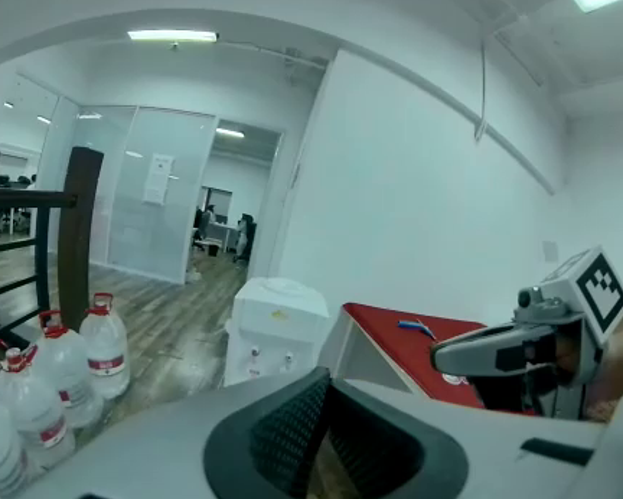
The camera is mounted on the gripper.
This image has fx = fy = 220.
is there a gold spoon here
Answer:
no
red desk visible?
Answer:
yes
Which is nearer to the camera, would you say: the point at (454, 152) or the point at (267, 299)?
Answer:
Should be the point at (267, 299).
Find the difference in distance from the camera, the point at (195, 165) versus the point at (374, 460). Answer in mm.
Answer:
2705 millimetres farther.
